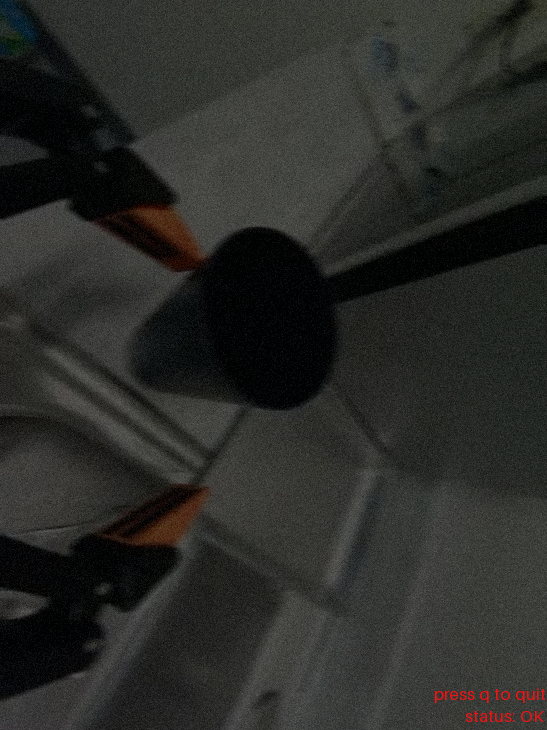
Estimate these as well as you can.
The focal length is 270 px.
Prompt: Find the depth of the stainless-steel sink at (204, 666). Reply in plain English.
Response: Roughly 32.2 centimeters.

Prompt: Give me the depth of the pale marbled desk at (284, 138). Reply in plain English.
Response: Roughly 34.6 centimeters from the viewpoint.

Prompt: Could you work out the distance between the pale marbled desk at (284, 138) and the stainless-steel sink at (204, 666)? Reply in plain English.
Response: approx 67.8 centimeters

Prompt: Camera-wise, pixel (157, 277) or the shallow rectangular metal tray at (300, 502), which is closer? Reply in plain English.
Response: It looks like pixel (157, 277) is nearer.

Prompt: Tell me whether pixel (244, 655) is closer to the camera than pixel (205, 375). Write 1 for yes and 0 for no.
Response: 0

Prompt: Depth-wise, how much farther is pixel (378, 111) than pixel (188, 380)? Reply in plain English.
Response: By about 31.4 centimeters.

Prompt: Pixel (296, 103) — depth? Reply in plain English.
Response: Its depth is about 36.4 centimeters.

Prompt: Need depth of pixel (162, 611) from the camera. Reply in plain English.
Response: Around 39.3 centimeters.

